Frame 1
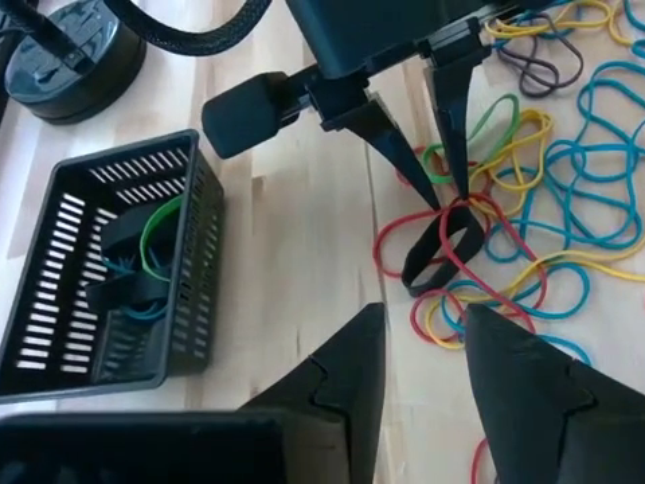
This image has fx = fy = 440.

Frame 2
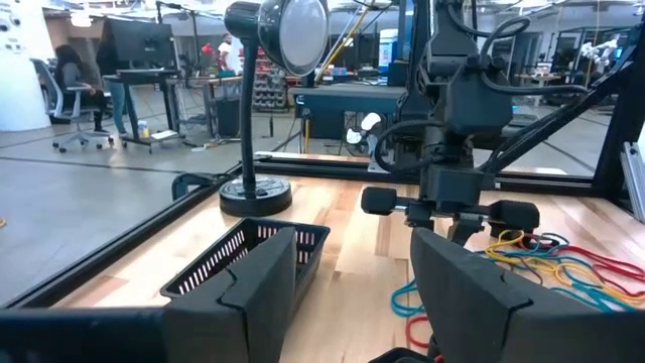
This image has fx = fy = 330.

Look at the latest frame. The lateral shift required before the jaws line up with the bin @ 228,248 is 12 cm left.
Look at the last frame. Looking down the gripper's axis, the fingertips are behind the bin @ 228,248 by 22 cm.
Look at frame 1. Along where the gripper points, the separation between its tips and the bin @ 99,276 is 17 cm.
